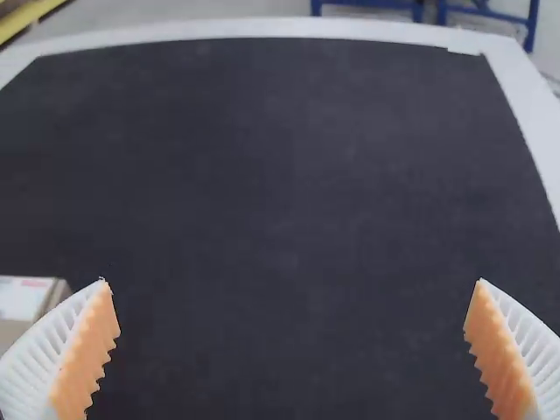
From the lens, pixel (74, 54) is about 995 mm away.
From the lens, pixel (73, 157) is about 625 mm away.
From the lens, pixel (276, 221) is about 499 mm away.
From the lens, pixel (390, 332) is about 386 mm away.
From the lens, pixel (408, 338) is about 380 mm away.
